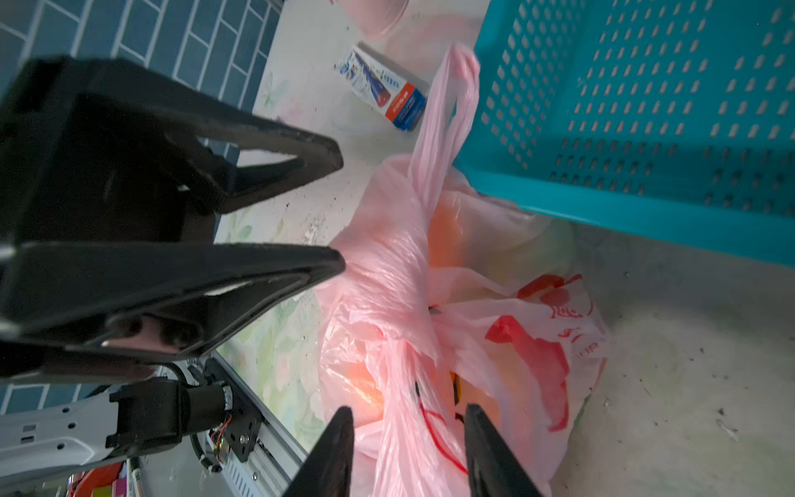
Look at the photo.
Which way, and how far, should the hand shift sideways to be centered on the toothpaste box at (379, 85)? Use inches. Digits only. Use signs: + is right. -1.1
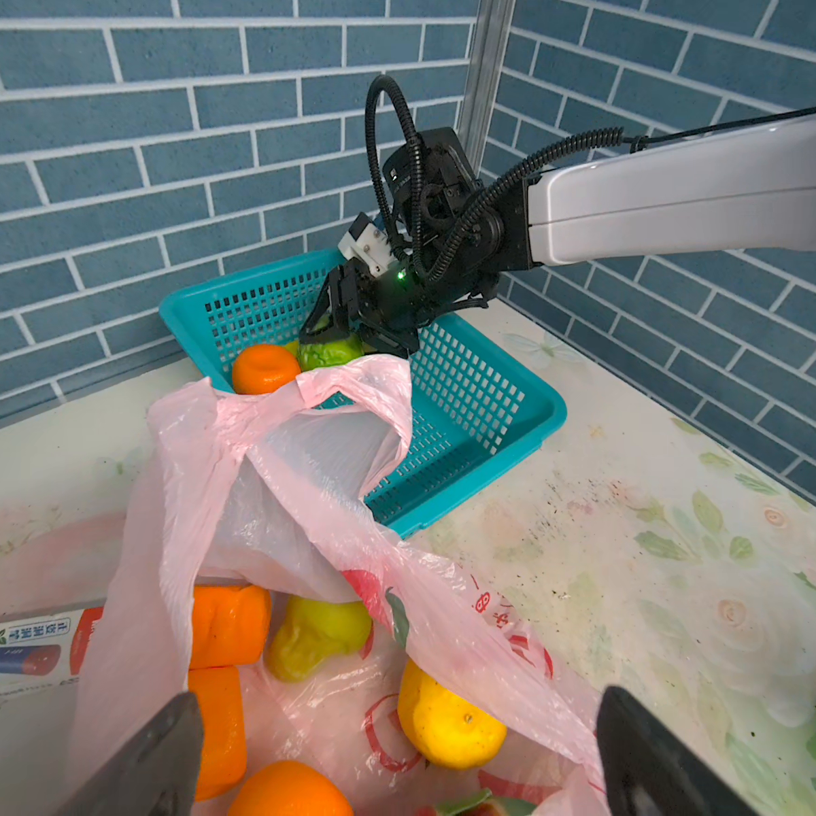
Which way, and how far, should the hand shift sideways to be centered on the bag at (260, 474)? Use inches. Digits only. Use signs: + is right. -2.6
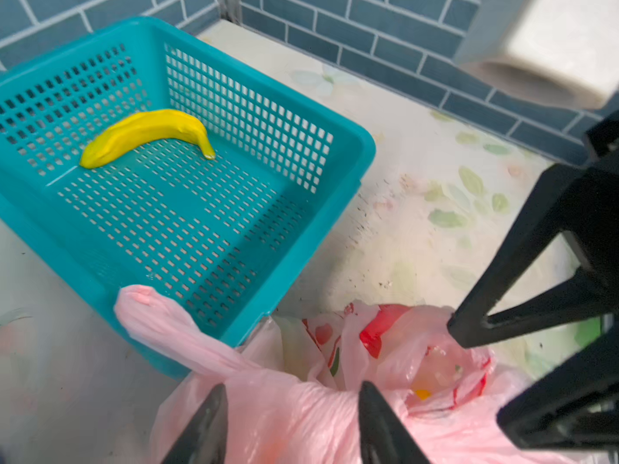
Which way, and how far, should the hand shift sideways to be centered on the banana at (150, 126)? Use inches. Digits only. Use signs: + is right. -7.1
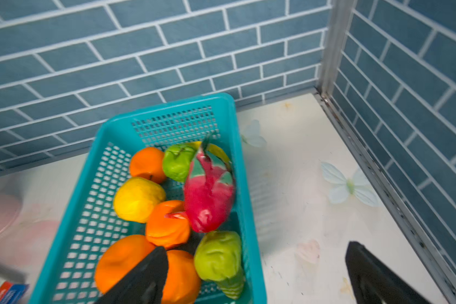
Which way, and how far, should the hand shift sideways to be centered on the red dragon fruit at (209, 184)? Use inches. Digits only. Positive means right. -2.6
